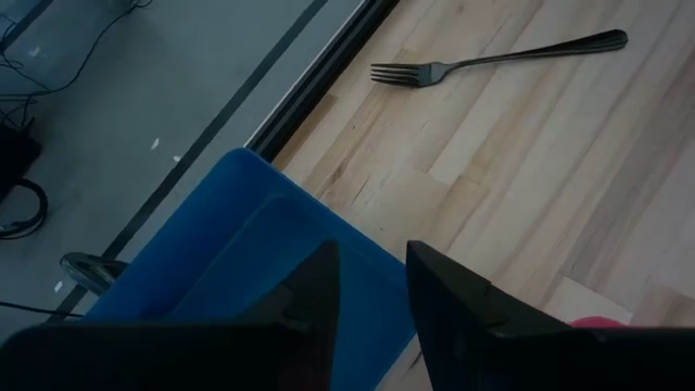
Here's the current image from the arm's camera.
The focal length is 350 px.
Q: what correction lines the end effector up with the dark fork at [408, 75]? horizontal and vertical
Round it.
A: Just 4 cm to the right and 5 cm up.
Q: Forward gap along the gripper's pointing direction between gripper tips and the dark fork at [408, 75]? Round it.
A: Around 24 cm forward.
